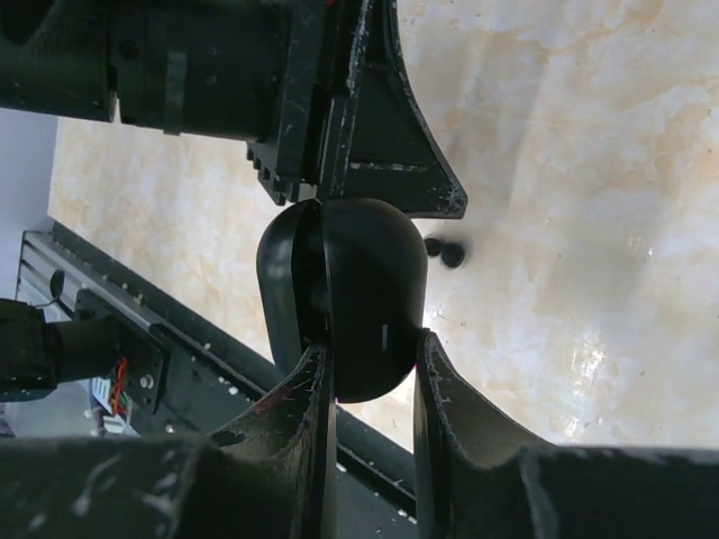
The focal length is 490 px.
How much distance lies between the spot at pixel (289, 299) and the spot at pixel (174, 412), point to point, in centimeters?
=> ~41.5cm
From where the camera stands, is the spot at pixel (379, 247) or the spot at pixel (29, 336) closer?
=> the spot at pixel (379, 247)
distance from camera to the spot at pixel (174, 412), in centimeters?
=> ~47.8cm
